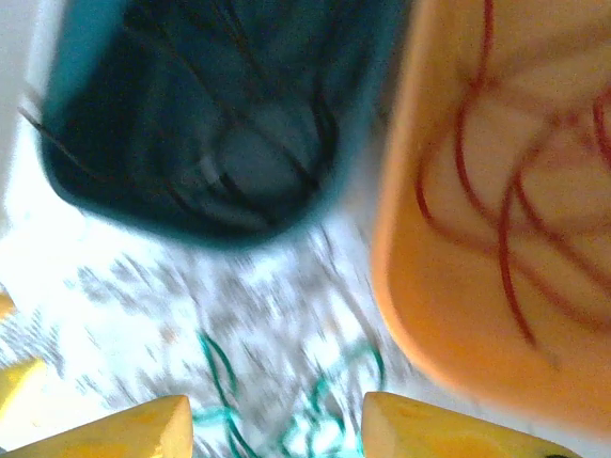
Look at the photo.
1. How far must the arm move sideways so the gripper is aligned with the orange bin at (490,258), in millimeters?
Approximately 102 mm right.
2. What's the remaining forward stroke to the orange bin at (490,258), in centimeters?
Around 10.5 cm forward.
